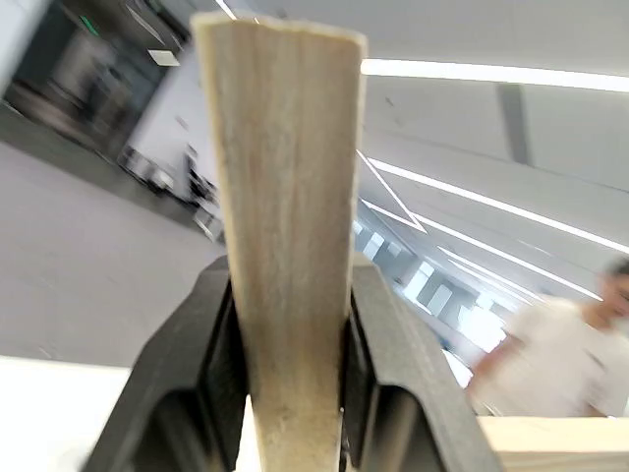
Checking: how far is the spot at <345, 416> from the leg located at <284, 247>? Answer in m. 0.04 metres.
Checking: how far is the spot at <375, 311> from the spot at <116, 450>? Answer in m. 0.05 metres.
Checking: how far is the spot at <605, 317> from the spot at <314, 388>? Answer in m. 1.35 metres.
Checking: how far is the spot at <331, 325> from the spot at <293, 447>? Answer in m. 0.04 metres.
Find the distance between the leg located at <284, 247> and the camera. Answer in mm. 60 millimetres.
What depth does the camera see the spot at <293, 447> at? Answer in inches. 3 inches.
